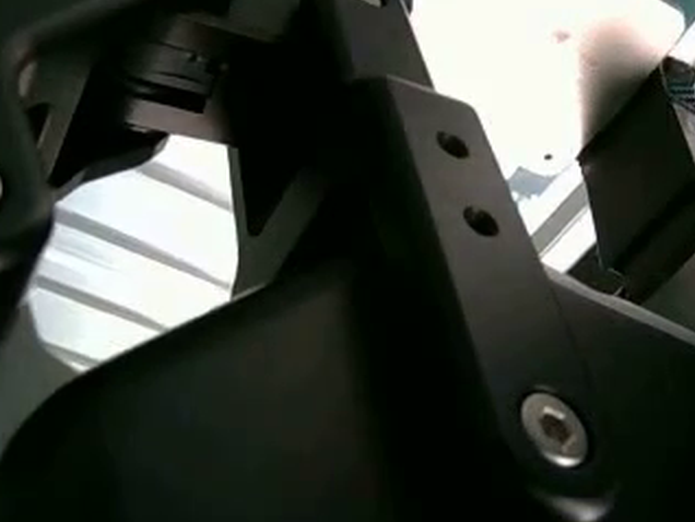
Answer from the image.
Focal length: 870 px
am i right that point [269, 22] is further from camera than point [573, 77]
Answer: no
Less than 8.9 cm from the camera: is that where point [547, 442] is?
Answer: yes
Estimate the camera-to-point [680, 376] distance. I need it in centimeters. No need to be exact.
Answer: 9 cm
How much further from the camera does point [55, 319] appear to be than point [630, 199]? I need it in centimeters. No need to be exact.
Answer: 23 cm
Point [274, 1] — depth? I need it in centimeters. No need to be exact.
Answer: 12 cm
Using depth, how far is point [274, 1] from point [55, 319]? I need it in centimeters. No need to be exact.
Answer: 29 cm
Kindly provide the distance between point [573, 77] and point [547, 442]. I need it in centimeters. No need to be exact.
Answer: 10 cm
